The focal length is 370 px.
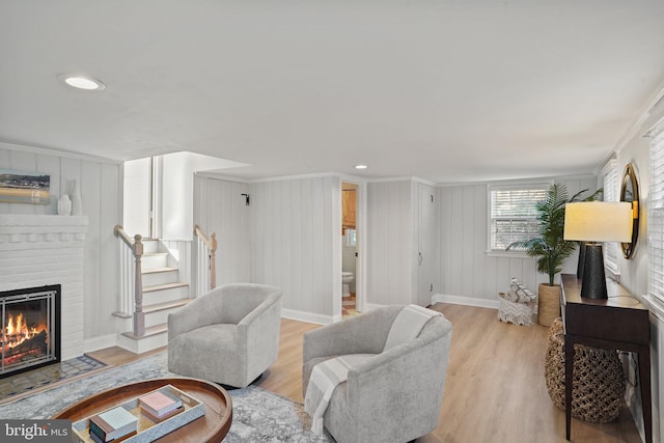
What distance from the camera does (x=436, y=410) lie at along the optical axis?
2.30 metres

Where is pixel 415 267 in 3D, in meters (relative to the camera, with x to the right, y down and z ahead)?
(1.27, 0.70, 5.71)

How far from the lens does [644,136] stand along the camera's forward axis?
2.23 metres

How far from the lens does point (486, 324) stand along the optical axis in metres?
5.26

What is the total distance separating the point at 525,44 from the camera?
150 centimetres

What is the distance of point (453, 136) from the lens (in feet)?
9.96

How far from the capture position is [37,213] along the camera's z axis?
12.1ft

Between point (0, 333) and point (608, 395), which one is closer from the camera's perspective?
point (608, 395)

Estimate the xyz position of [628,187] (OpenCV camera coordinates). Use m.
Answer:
(2.25, -0.26, 2.85)

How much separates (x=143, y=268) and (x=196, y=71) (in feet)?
13.3

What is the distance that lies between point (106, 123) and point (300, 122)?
1410mm

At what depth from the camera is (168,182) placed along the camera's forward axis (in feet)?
17.6

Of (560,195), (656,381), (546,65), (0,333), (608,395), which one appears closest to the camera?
(546,65)

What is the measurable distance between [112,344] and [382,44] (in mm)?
4386

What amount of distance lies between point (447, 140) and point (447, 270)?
400cm

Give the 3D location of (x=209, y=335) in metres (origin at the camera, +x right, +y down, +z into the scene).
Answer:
(-1.03, 0.96, 3.14)

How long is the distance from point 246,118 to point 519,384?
3196 mm

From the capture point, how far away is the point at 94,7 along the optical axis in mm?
1249

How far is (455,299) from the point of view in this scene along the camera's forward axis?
6613mm

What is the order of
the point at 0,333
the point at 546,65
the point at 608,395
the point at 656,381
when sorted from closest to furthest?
the point at 546,65 → the point at 656,381 → the point at 608,395 → the point at 0,333

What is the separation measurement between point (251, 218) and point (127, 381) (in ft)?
10.2

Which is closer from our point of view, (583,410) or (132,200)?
(583,410)

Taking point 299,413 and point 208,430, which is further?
point 299,413
